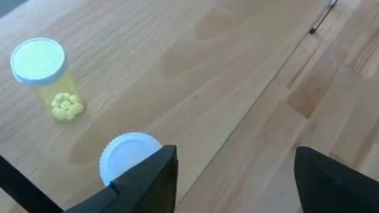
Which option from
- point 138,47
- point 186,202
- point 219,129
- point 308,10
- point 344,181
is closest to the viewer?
point 344,181

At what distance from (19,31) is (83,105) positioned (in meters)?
0.083

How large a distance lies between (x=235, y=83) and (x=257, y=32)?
57 millimetres

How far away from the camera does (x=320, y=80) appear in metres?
0.430

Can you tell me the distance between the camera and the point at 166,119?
0.224m

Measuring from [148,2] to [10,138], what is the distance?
151 mm

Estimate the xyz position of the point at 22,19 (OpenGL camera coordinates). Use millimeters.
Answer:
(-131, 68, -253)

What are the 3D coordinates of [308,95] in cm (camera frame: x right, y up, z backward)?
(16.6, 1.6, -41.7)

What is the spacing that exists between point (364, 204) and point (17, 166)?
7.87 inches

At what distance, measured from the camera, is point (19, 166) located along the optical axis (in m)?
0.201

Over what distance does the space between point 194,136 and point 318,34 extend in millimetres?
344

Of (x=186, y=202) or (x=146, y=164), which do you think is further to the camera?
(x=186, y=202)

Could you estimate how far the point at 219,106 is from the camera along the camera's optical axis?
9.12 inches

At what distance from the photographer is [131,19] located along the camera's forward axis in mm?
262

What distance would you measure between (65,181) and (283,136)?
0.270 m

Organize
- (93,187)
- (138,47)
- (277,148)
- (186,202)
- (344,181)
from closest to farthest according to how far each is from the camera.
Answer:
1. (344,181)
2. (93,187)
3. (138,47)
4. (186,202)
5. (277,148)

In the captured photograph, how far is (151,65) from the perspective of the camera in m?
0.243

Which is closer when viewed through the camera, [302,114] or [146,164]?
[146,164]

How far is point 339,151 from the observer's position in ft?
1.252

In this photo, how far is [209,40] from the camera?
259 mm

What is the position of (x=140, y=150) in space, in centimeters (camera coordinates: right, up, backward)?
(-2.3, -2.1, -15.0)

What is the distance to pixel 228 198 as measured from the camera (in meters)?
0.345
